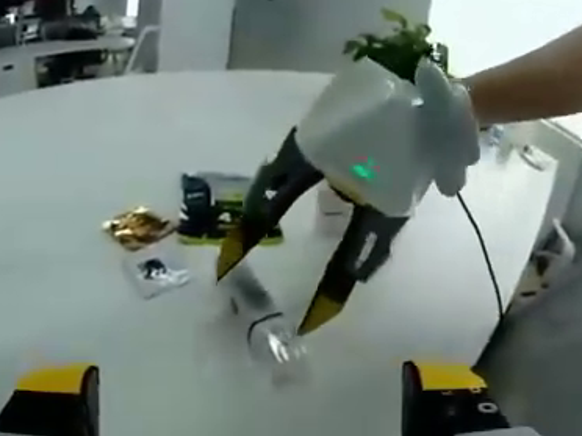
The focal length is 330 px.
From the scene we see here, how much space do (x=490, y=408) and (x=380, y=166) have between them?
0.106 m

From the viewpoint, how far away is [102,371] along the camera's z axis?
0.198 m

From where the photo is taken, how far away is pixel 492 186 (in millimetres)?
692

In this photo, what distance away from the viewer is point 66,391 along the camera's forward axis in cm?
7.2

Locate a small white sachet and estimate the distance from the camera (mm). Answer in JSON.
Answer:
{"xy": [152, 277], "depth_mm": 287}

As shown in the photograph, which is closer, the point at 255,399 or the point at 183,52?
the point at 255,399

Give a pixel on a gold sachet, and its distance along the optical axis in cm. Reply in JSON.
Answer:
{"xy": [132, 228], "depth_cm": 33.7}

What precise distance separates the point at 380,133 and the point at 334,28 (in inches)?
120.08

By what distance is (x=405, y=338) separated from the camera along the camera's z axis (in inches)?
11.27

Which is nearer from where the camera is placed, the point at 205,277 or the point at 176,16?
the point at 205,277

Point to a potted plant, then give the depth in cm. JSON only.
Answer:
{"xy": [399, 44], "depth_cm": 91.6}

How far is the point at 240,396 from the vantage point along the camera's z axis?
213mm

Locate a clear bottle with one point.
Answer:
[269,339]

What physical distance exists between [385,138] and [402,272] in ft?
0.866

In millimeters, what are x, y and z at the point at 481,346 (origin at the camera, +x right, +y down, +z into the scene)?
(203, 132, 288)

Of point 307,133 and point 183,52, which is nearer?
point 307,133

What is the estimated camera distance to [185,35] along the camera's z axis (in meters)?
2.502

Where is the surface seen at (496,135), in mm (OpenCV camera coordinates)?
(821, -317, 1097)

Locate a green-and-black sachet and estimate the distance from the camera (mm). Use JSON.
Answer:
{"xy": [218, 208], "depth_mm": 397}

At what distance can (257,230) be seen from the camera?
0.238 meters

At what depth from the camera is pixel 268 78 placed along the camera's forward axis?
1.180 m

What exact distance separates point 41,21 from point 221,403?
436.9 centimetres

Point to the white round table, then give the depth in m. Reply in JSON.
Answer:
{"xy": [8, 249], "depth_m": 0.261}
